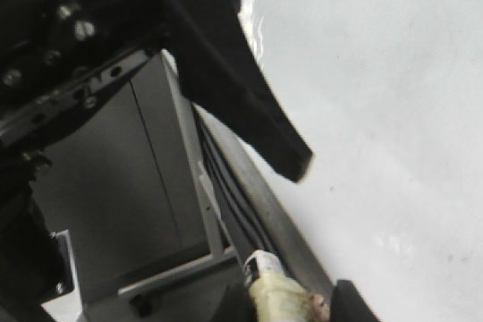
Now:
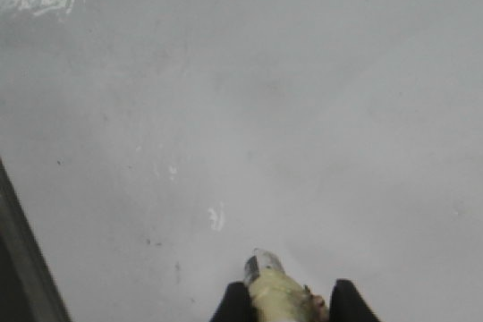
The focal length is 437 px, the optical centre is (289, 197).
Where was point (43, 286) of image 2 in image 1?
hidden
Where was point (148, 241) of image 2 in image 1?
[450, 257]
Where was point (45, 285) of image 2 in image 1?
hidden
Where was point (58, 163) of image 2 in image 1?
[330, 189]
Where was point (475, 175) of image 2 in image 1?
out of view
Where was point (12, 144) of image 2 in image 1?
[283, 179]
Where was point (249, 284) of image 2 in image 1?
on the gripper
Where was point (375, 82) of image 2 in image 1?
out of view
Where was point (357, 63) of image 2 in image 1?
out of view
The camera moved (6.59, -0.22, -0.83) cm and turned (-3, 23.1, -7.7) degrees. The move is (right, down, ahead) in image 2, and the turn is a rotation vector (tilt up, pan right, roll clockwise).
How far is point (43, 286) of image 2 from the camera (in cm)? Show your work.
In image 1: hidden, so can't triangulate
Depth ≈ 27.0 cm
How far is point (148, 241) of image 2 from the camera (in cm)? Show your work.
In image 1: (450, 257)
Lens distortion: small
With the camera's turn undone = (450, 257) rotated by (3, -23.1, 7.7) degrees = (260, 239)
Shift in x = 260 − 148 = 112 px
Pixels from centre = 260 − 289 = -29 px
Depth = (focal length × move right − pixels from centre × move ahead) / shift = (437 × 6.59 − (-29) × (-0.83)) / 112 = (2879.83 − 24.07) / 112 = 2855.76 / 112 = 25.5 cm
